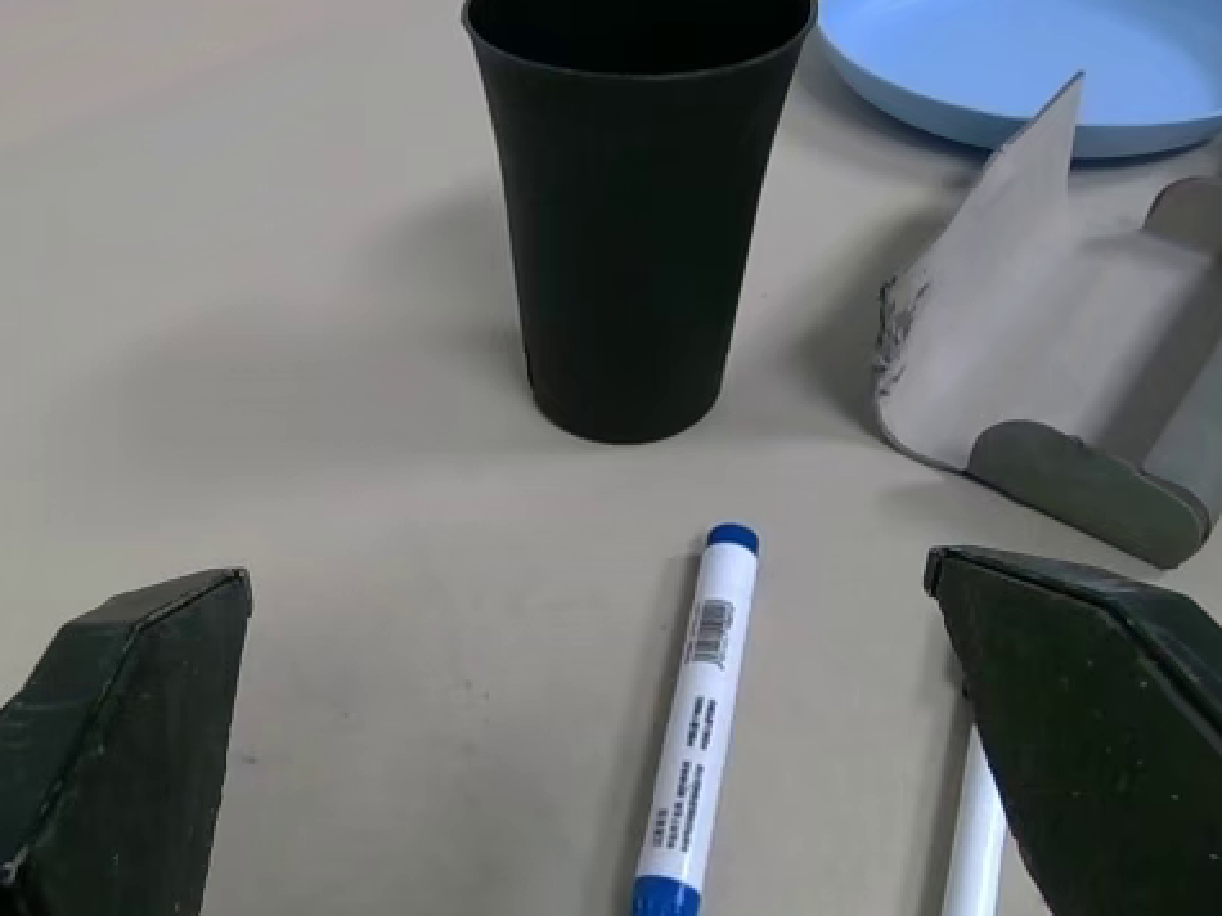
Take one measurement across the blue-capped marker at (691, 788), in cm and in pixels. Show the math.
Physical size ≈ 1.2 cm
Endpoints: (653, 781), (719, 793)
Size in pixels = √((719 − 653)² + (793 − 781)²) = 67 px
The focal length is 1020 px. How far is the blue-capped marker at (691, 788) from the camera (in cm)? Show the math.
Distance from the camera = focal length × physical size / size in pixels = 1020 × 1.2 / 67 = 18.3 cm
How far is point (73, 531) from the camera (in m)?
0.251
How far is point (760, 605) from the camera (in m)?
0.229
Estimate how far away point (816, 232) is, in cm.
33.0
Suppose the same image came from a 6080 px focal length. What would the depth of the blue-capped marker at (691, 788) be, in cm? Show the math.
Distance from the camera = focal length × physical size / size in pixels = 6080 × 1.2 / 67 = 108.9 cm
